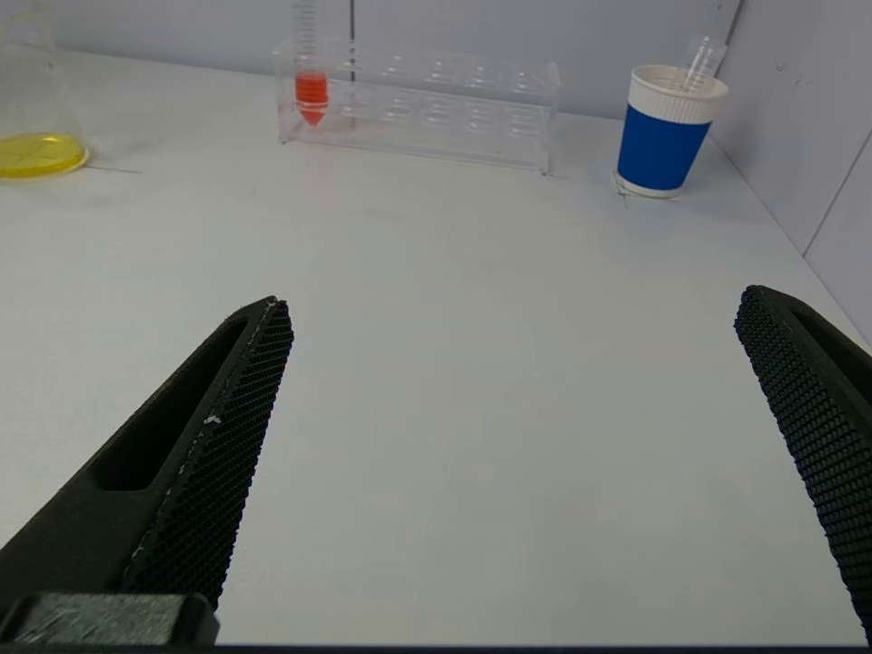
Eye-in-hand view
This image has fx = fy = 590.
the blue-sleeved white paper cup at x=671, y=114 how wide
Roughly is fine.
About 6 cm
